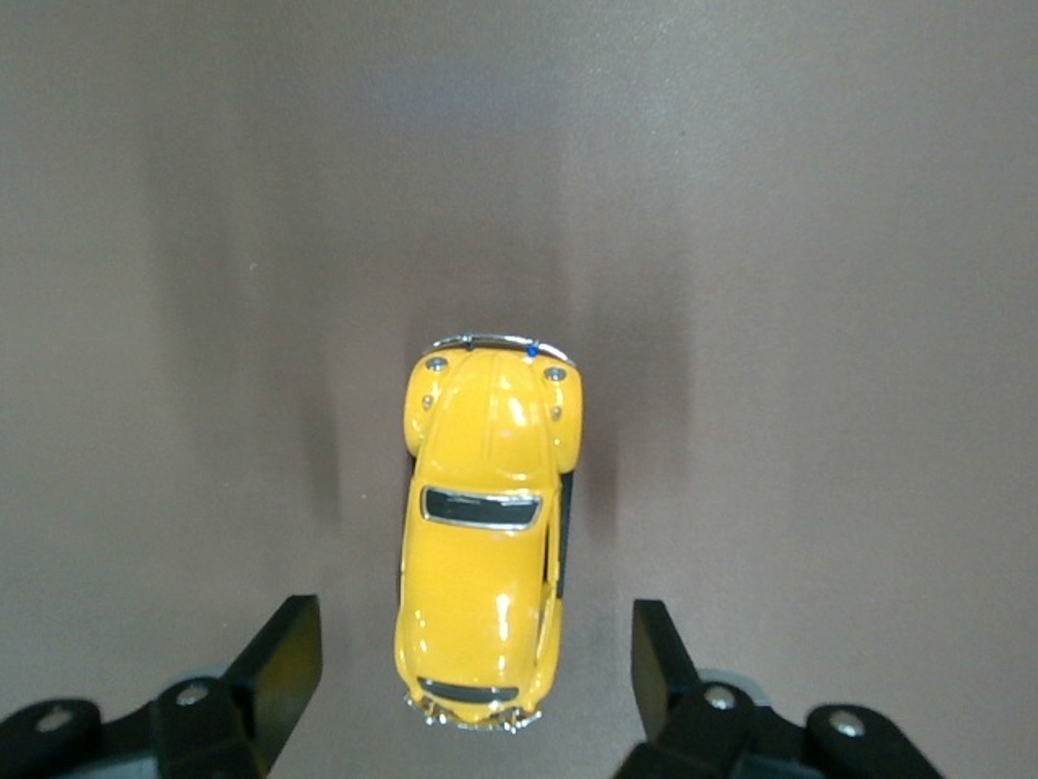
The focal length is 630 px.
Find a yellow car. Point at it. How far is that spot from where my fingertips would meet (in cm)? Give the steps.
Where the fingertips would meet: at (481, 620), depth ≈ 16.4 cm
Yellow car: at (495, 401), depth ≈ 16.0 cm
Forward = object depth - fingertip depth = 16.0 - 16.4 = -0.4 cm
Right of the fingertips ≈ 0.4 cm
Down from the fingertips ≈ -5.7 cm
Straight-line distance = √(forward² + right² + down²) = √((-0.4)² + 0.4² + (-5.7)²) = 5.7 cm
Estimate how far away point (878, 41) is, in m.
0.161
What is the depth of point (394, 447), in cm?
18.4
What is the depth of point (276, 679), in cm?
12.6
